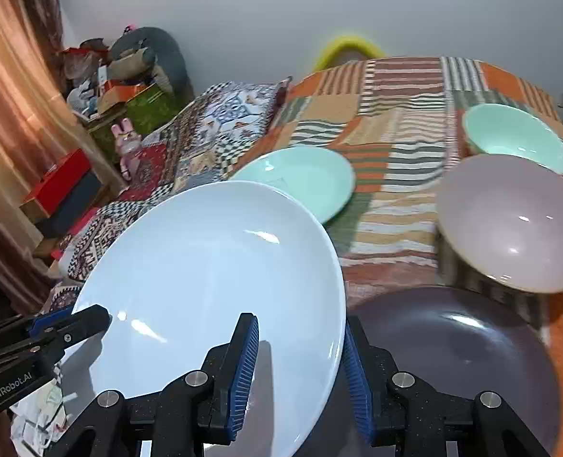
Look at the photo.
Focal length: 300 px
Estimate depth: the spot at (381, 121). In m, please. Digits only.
0.478
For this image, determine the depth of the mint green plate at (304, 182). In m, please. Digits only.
0.392
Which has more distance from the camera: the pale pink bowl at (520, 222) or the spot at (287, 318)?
pale pink bowl at (520, 222)
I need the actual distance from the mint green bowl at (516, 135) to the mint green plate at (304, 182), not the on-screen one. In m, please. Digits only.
0.300
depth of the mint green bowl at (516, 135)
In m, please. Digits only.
0.283
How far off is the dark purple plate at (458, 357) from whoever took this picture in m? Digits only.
0.164
